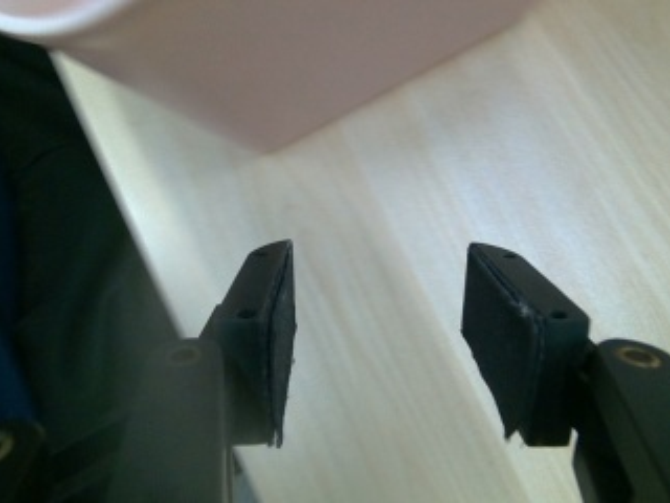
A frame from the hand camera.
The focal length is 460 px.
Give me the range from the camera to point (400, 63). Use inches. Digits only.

6.8

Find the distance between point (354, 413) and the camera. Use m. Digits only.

0.201

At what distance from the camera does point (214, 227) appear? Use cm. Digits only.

21.1

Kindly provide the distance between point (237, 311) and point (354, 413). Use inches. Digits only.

5.6

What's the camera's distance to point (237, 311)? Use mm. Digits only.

76

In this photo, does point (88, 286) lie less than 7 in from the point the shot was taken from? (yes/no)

No

